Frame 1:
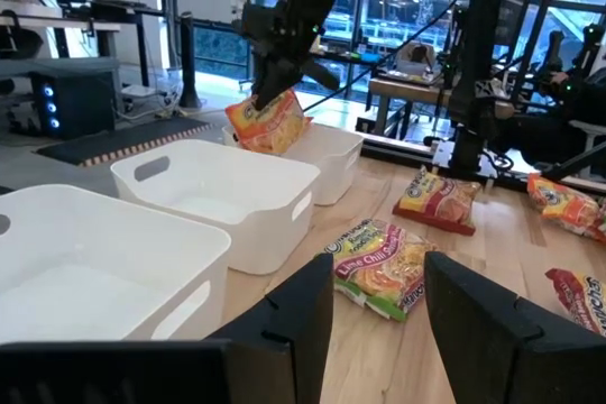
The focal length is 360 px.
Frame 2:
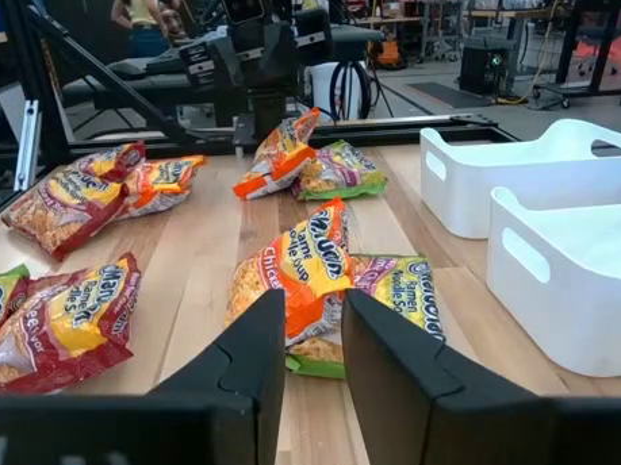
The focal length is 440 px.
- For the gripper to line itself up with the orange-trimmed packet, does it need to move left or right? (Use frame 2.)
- left
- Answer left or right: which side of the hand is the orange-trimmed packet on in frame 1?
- right
